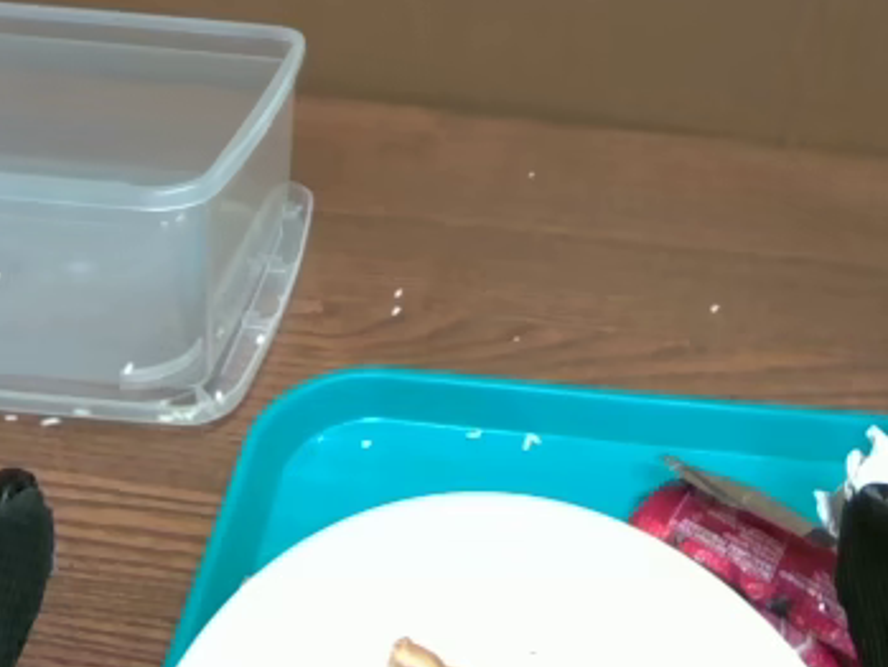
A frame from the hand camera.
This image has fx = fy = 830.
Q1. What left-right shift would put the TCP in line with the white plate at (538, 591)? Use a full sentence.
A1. Measured left/right from the fingertips, the white plate at (538, 591) sits 2.9 centimeters right.

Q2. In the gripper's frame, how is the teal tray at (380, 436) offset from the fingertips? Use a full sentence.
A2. Measured from the fingertips in gripper coordinates, the teal tray at (380, 436) lies 2.6 centimeters left, 14.8 centimeters down and 18.7 centimeters forward.

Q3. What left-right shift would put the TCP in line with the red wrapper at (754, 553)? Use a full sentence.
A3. Measured left/right from the fingertips, the red wrapper at (754, 553) sits 10.4 centimeters right.

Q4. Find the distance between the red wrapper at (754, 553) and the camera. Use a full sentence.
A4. As far as I can tell, the red wrapper at (754, 553) is 27.6 centimeters from the camera.

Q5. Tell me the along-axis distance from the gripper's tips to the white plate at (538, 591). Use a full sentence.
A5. Looking down the gripper's axis, the fingertips are behind the white plate at (538, 591) by 11.1 centimeters.

